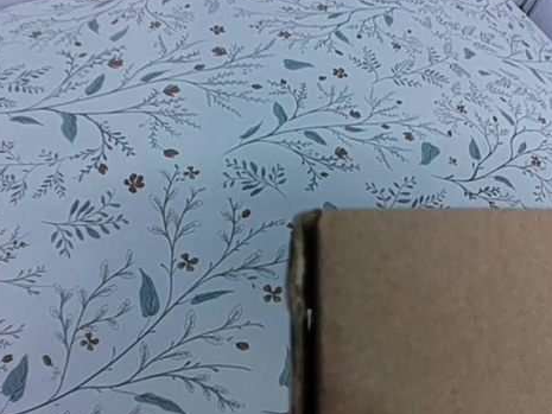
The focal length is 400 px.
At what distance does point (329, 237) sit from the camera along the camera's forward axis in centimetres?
5.3

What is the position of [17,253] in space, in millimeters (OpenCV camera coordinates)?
(-193, 32, 258)

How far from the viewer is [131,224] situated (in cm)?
28.4

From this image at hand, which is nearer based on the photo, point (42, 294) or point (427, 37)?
point (42, 294)

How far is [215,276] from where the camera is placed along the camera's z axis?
0.273 meters

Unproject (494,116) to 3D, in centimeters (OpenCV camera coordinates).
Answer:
(25.2, -10.8, 41.6)

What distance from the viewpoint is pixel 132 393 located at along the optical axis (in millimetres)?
225

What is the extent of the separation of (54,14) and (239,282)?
0.397 meters

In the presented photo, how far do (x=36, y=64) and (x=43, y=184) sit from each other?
159mm

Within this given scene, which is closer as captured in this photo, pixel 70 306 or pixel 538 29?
pixel 70 306

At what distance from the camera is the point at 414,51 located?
0.452 metres

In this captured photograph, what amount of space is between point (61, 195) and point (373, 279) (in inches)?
11.78

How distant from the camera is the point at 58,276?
0.255 metres

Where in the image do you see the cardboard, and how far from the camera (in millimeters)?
[495, 361], 44 millimeters

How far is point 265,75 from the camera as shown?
1.262 feet

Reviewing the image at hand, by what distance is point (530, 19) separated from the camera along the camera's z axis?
2.002 feet

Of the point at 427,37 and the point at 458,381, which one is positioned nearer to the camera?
the point at 458,381

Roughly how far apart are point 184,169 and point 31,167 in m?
0.133
